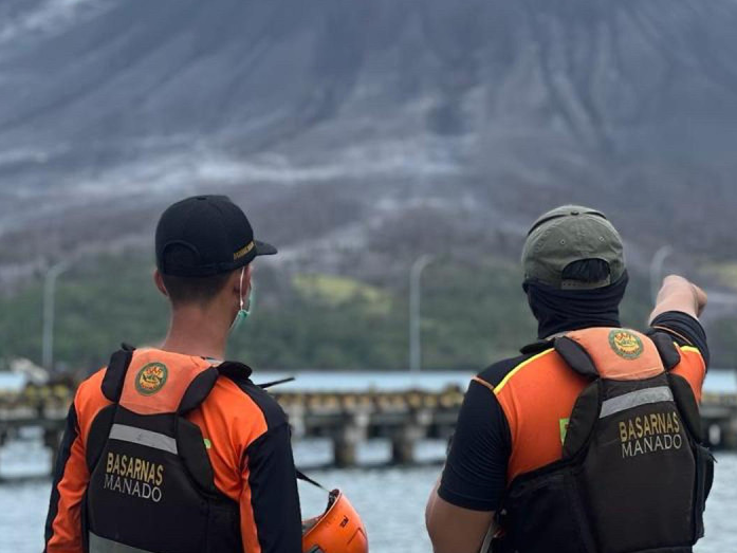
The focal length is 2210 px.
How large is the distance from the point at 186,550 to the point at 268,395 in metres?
0.59

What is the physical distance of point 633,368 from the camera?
748 centimetres

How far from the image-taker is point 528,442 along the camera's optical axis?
7.44 m

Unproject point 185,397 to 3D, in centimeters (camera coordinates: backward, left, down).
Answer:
(-739, 61, 40)

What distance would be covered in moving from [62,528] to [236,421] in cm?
93

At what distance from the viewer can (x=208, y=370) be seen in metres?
7.42

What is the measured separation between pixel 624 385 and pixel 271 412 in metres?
1.19

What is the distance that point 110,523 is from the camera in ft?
25.3

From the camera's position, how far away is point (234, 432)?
24.3 ft

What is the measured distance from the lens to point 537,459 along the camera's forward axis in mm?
7461

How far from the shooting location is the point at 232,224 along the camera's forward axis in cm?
772

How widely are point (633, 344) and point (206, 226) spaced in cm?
153

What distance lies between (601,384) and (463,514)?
2.08 feet

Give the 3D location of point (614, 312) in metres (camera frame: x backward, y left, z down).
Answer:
(-7.91, -0.88, 0.13)

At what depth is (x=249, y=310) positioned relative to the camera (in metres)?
7.85

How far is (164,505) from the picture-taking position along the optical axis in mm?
7496

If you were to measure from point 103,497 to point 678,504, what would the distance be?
1982mm

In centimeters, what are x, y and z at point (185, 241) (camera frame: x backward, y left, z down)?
(-767, 63, -12)
